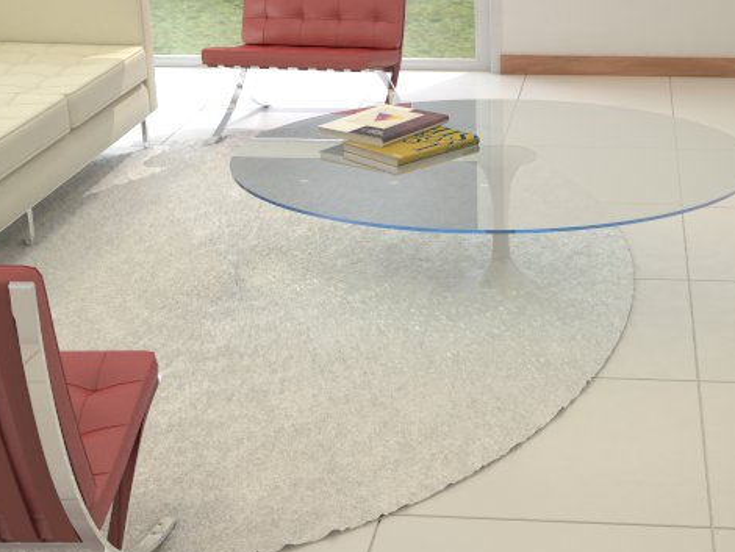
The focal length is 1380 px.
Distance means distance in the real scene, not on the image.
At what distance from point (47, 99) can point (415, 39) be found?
255 cm

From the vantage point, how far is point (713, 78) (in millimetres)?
6505

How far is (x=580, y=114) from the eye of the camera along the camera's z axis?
4.42 metres

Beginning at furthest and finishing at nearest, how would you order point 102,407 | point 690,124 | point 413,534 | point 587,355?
point 690,124
point 587,355
point 413,534
point 102,407

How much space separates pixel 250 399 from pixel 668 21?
3.76 meters

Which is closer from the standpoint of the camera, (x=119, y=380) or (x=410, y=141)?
(x=119, y=380)

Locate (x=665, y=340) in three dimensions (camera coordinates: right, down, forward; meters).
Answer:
(0.81, 0.18, 3.74)

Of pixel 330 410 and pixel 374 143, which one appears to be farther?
pixel 374 143

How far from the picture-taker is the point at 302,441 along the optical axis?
130 inches

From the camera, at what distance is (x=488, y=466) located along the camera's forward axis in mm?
3148

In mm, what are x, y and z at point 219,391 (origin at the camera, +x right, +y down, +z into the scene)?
(-369, 290, 3567)

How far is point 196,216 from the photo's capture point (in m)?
4.86

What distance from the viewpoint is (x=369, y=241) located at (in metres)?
4.55

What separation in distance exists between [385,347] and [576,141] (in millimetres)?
913

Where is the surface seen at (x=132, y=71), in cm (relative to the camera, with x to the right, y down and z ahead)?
(-88, -78, 532)

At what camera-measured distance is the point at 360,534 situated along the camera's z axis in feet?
9.58

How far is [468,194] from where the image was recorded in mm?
3701

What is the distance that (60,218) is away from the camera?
4900 millimetres

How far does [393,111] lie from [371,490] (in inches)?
63.1

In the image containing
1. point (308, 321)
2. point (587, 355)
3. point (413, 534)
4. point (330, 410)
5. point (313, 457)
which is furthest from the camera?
point (308, 321)

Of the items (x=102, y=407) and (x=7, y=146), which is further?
(x=7, y=146)

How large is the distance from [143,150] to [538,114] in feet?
6.19

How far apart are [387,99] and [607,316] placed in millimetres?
2146
